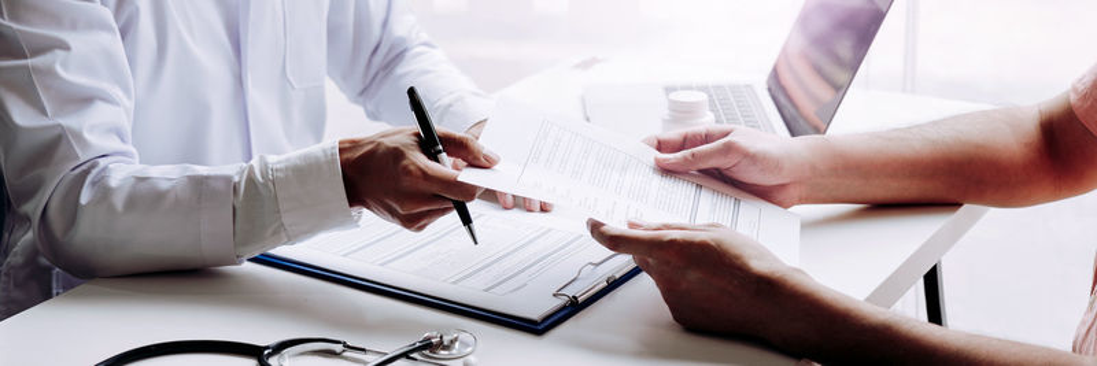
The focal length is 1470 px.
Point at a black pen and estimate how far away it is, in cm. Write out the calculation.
Pixel: (436, 152)
Edges: (409, 88), (476, 243)
Span in pixels = √((476 - 409)² + (243 - 88)²) = 169 px
True span ≈ 13.0 cm
Depth = focal length · true span / span in pixels = 1470 · 13.0 / 169 = 113.1 cm
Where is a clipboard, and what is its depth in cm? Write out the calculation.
Pixel: (565, 292)
Edges: (250, 259), (631, 278)
Span in pixels = √((631 - 250)² + (278 - 259)²) = 381 px
True span ≈ 28.9 cm
Depth = focal length · true span / span in pixels = 1470 · 28.9 / 381 = 111.5 cm
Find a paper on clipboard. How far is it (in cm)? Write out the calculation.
Pixel: (468, 270)
Edges: (276, 248), (632, 267)
Span in pixels = √((632 - 276)² + (267 - 248)²) = 357 px
True span ≈ 28.4 cm
Depth = focal length · true span / span in pixels = 1470 · 28.4 / 357 = 116.9 cm
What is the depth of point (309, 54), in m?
1.502
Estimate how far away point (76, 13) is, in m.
1.185
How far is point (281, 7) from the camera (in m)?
1.456
